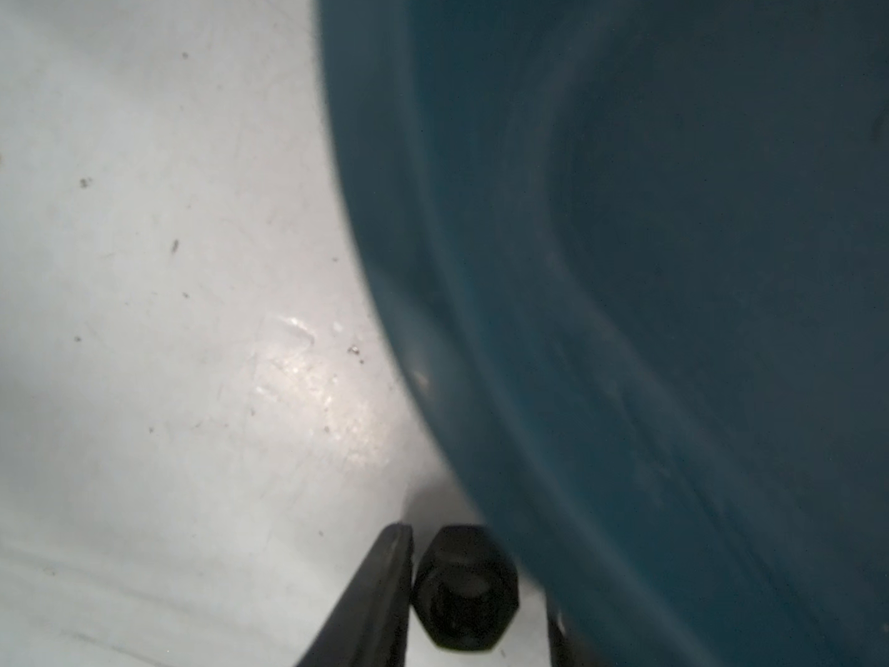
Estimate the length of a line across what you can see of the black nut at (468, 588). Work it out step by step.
Actual size ≈ 2.1 cm
Endpoints: (413, 588), (517, 588)
Size in pixels = 517 - 413 = 104 px
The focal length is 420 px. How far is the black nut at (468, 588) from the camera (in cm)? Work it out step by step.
Depth = focal length × actual size / size in pixels = 420 × 2.1 / 104 = 8.5 cm
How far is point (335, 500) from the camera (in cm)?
9.9
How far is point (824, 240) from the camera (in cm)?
8.3
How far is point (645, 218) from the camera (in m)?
0.084
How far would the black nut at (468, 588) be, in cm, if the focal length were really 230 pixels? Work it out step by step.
Depth = focal length × actual size / size in pixels = 230 × 2.1 / 104 = 4.6 cm
